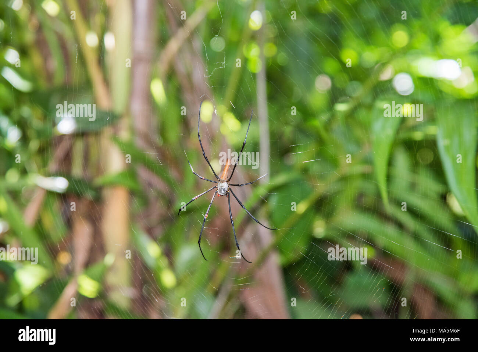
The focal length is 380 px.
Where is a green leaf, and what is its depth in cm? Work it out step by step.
Position in the image: (382, 143)
Edge pixels: (384, 99), (385, 205)
Size in the image = √((385 − 384)² + (205 − 99)²) = 106 px
True size ≈ 16.0 cm
Distance from the camera = focal length × true size / size in the image = 380 × 16.0 / 106 = 57.4 cm
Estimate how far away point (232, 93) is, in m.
0.75
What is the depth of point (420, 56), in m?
0.60
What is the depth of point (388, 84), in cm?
64.0
